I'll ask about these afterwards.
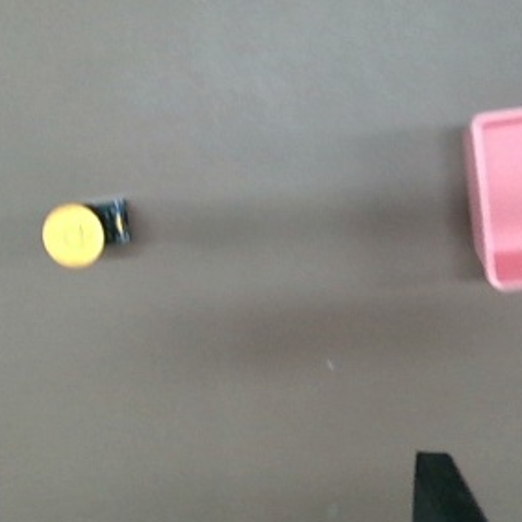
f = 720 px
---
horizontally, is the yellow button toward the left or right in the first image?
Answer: left
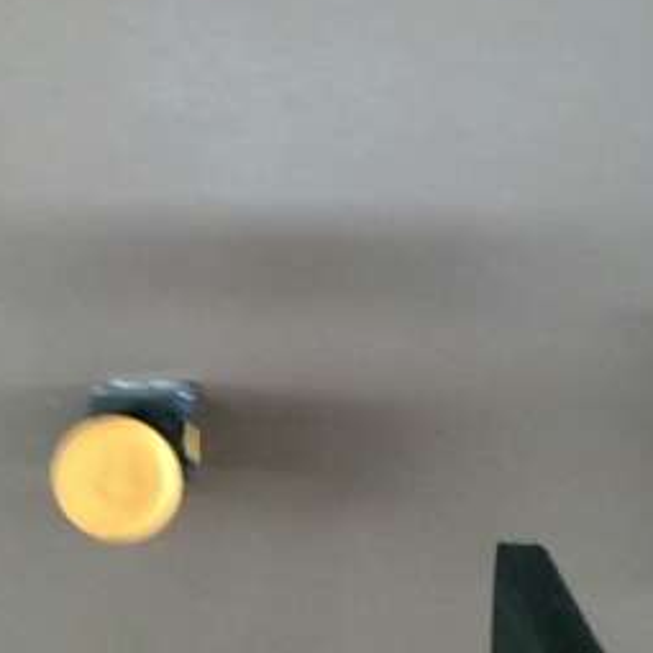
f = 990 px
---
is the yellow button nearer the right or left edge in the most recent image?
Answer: left
